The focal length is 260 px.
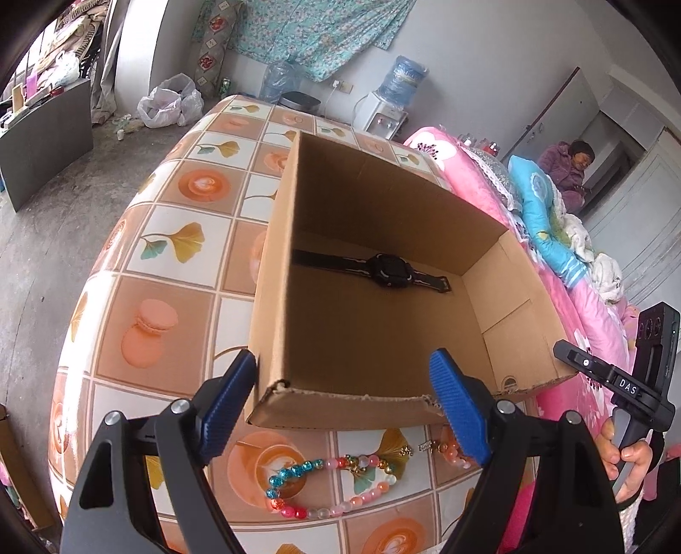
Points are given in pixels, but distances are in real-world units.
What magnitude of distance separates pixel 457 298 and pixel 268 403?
0.31 meters

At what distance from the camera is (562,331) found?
210mm

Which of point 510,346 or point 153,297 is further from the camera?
point 510,346

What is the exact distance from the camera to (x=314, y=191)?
0.830 feet

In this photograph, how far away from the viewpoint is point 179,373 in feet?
0.54

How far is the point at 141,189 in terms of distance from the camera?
241 mm

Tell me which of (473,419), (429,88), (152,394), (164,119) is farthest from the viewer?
(429,88)

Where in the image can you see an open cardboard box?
(272, 238)

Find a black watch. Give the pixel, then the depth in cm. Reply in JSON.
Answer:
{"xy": [385, 272], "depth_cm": 28.8}

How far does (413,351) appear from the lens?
0.26 m

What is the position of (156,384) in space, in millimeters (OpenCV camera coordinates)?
(-138, 73, 151)

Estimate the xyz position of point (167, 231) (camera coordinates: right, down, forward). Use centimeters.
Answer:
(-17.5, -5.6, 21.8)

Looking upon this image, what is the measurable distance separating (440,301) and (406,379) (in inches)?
4.99

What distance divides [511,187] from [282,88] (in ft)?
5.06

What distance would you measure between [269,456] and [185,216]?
9.53 inches

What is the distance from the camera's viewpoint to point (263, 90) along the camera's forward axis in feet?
4.51

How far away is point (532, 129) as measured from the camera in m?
1.62

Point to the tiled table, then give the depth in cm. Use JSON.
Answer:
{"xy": [170, 238], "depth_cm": 21.6}

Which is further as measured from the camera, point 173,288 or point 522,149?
point 522,149

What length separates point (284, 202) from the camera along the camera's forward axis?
16.4 centimetres
